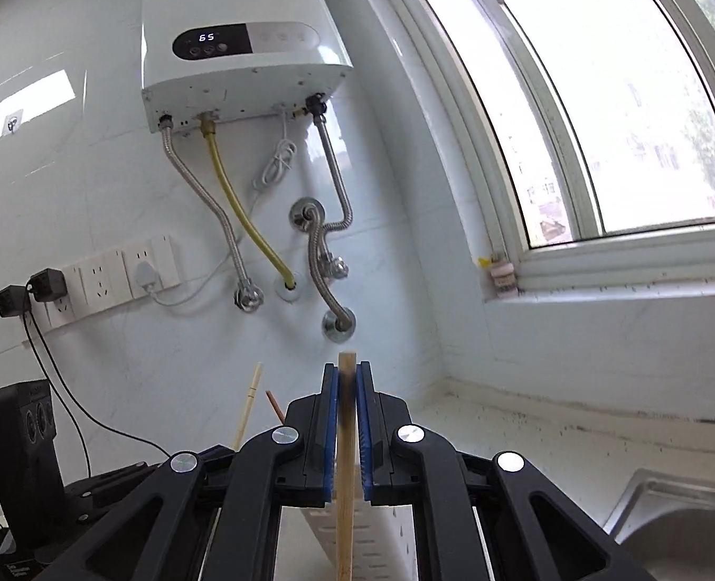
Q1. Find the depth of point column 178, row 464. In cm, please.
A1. Point column 178, row 464 sits about 6.0 cm away.

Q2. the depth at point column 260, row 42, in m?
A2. Roughly 0.369 m from the viewpoint.

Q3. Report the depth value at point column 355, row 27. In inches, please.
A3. About 22.5 in.

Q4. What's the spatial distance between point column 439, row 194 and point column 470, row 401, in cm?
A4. Close to 42.3 cm.

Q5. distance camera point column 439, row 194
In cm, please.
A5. 57.2 cm or so.

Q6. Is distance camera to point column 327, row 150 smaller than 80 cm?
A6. yes

